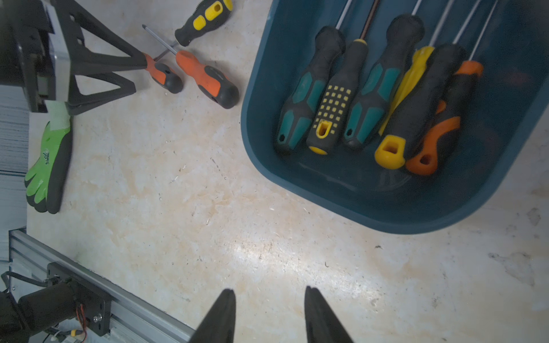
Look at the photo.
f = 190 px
**Question:** Would it be wrong to deny that the yellow-dotted black screwdriver at (328, 124) is to the left of the slim orange-and-black screwdriver at (443, 135), from the camera's perspective? Format: JSON
**Answer:** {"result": "yes"}

**Question:** If x increases rightward in the image, is the image x of the yellow-dotted black screwdriver at (328, 124) minus the image x of the slim orange-and-black screwdriver at (443, 135) positive or negative? Format: JSON
**Answer:** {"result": "negative"}

